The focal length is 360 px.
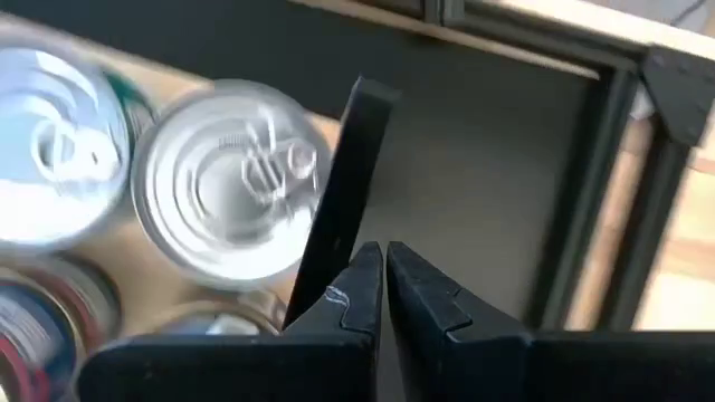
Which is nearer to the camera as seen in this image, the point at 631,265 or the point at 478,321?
the point at 478,321

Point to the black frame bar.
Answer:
[341,201]

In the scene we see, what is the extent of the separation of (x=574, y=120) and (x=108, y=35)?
0.340 meters

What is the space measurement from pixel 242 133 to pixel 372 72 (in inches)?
4.98

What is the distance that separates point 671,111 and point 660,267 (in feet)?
0.394

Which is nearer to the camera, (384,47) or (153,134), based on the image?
(153,134)

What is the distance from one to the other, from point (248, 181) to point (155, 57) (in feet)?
0.494

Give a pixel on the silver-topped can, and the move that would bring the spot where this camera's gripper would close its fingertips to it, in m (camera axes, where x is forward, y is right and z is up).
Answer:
(229, 179), offset (0.063, -0.070, 0.029)

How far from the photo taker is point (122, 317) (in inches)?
10.51

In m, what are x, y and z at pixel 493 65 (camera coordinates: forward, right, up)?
(0.261, 0.099, 0.098)

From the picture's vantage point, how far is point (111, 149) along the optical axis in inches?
6.38

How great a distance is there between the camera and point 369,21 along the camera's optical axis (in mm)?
256

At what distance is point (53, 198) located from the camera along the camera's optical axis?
6.37 inches

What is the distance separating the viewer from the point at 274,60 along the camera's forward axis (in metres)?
0.257

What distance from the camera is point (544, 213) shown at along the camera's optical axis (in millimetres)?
276

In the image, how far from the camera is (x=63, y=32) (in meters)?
0.249

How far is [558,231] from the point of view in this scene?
277mm

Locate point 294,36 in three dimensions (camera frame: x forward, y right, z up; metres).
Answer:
(0.256, -0.043, 0.117)
